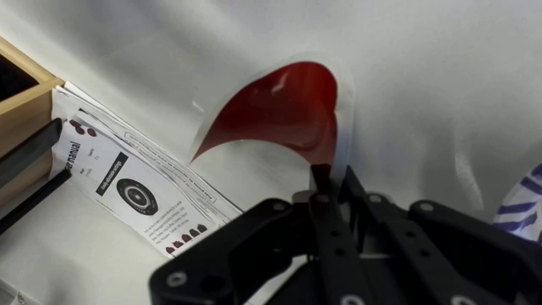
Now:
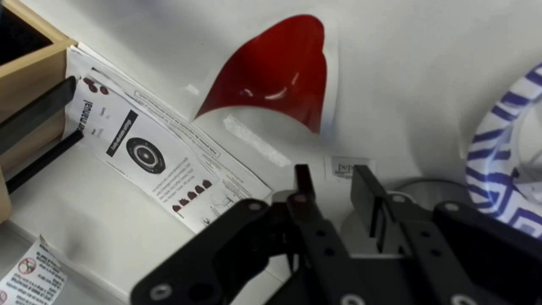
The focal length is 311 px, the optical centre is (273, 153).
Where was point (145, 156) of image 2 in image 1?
[137, 197]
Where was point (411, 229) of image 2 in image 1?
on the gripper
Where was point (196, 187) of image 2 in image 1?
[191, 230]
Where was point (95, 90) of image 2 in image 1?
[83, 132]
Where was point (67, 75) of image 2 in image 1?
[52, 117]
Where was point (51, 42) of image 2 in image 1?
[36, 82]
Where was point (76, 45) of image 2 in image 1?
[62, 86]
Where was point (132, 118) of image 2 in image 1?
[122, 160]
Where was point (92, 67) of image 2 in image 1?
[79, 109]
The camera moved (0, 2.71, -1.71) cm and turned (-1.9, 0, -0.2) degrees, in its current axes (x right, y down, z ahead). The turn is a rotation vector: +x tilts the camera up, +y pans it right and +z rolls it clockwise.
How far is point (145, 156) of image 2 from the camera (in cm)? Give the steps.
In image 1: (137, 197)
Lens distortion: small
Corrected for the turn = (137, 197) rotated by (1.9, 0, 0.2) degrees = (137, 186)
Parallax in y = 186 - 156 = 30 px
Pixels from centre = 186 - 153 = 33 px
Depth = (focal length * move down - pixels from centre * move ahead) / parallax = (311 * 2.71 - 33 * (-1.71)) / 30 = (842.81 - (-56.43)) / 30 = 899.24 / 30 = 30.0 cm
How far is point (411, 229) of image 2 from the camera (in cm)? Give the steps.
In image 1: it moves with the camera, so can't triangulate
Depth ~ 9.9 cm
